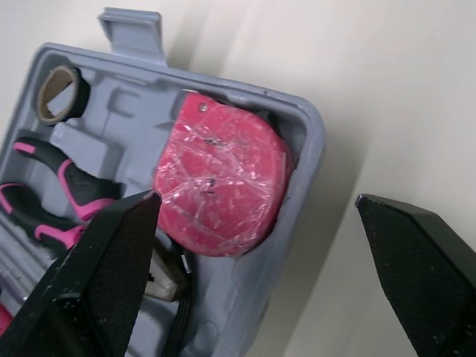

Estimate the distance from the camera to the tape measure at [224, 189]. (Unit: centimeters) It's 11.1 cm away.
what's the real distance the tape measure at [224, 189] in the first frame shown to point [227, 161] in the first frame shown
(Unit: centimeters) 1.1 cm or so.
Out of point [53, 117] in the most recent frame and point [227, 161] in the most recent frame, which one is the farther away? Point [53, 117] in the most recent frame is farther.
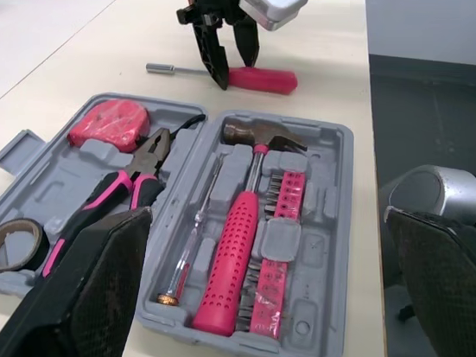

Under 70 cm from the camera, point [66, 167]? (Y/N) Y
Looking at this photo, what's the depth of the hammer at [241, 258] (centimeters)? Roughly 21.0 cm.
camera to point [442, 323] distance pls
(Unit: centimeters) That's 7.3 cm.
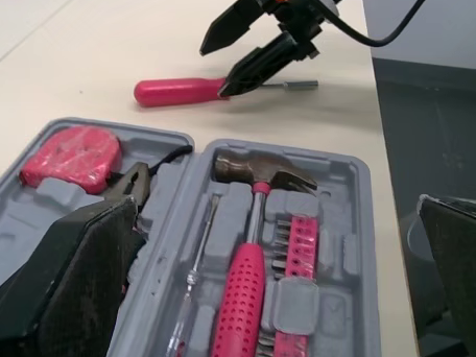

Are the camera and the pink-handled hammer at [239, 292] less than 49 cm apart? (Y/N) Y
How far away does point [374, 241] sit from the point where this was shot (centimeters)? I'd estimate 24.3 cm.
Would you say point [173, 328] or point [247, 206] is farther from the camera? Point [247, 206] is farther.
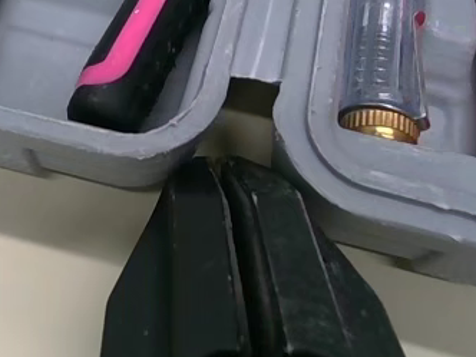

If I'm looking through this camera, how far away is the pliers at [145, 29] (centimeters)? Looks like 8.7 cm.
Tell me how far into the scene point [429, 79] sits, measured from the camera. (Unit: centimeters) Point [429, 79] sits about 10.8 cm away.
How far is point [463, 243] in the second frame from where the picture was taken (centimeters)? Maybe 6.9 cm.
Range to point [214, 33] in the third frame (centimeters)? Estimated at 37.2 cm.
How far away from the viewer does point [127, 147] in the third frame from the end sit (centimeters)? Maybe 28.8 cm.
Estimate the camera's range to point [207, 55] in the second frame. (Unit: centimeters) Close to 34.7 cm.
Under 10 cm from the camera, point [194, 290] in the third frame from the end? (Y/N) N
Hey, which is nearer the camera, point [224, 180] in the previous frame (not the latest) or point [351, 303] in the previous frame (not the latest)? Closer: point [351, 303] in the previous frame (not the latest)
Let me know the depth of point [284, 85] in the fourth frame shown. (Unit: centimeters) Around 8.5 cm.
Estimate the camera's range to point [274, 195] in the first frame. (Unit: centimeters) It's roughly 10.2 cm from the lens.
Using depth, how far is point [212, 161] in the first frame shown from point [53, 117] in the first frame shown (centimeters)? roughly 13.8 cm
